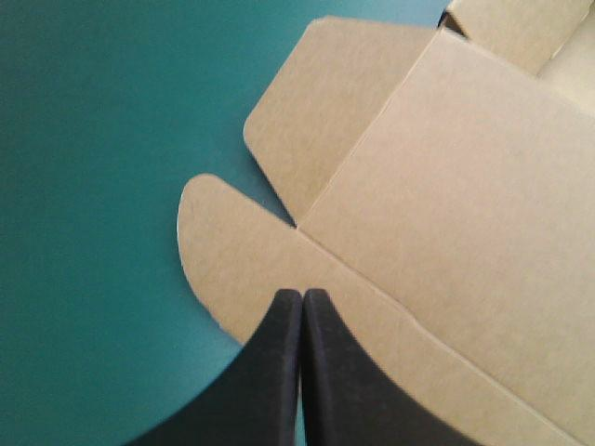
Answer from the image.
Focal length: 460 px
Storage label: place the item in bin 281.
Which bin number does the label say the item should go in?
Bin 281
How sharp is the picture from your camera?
It is rather soft and slightly blurry, with little fine detail.
Which of these two is further from the camera: the box seen at [456, 186], the surface at [393, 15]?
That would be the surface at [393, 15].
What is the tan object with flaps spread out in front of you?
It looks like an open cardboard box with its flaps folded out.
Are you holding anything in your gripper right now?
No, the dark jaws at the bottom of the view look closed, with nothing visible held between them.
